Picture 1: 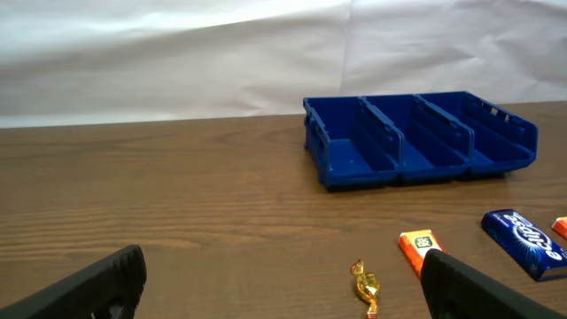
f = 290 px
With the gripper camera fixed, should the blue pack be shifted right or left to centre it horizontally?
Left
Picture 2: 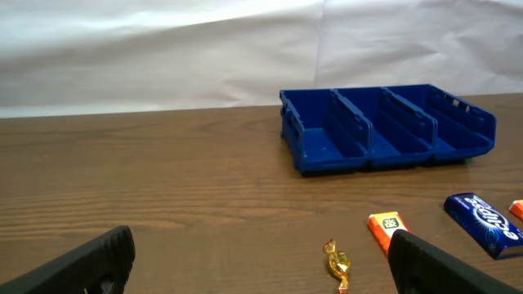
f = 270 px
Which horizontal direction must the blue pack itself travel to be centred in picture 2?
Left
